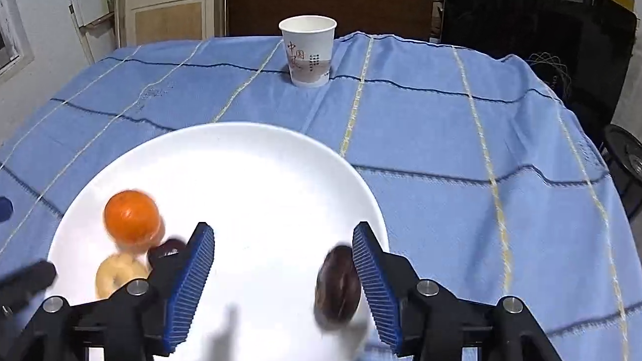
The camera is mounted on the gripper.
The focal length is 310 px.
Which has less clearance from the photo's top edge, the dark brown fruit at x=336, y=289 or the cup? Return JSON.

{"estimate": "the cup"}

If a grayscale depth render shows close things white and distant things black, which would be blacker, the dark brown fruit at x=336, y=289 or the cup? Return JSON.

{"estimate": "the cup"}

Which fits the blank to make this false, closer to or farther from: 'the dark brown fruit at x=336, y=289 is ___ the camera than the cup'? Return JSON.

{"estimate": "farther from"}

